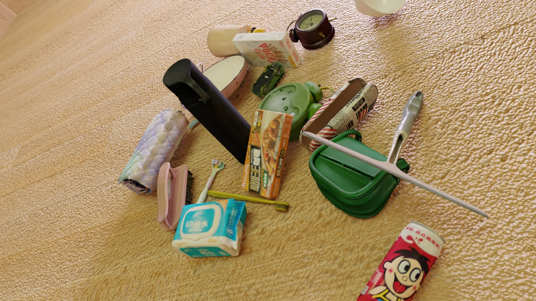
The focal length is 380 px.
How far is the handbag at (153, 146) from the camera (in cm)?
88.3
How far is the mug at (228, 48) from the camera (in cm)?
100.4
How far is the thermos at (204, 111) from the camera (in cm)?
70.1
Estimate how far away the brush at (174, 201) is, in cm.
78.0
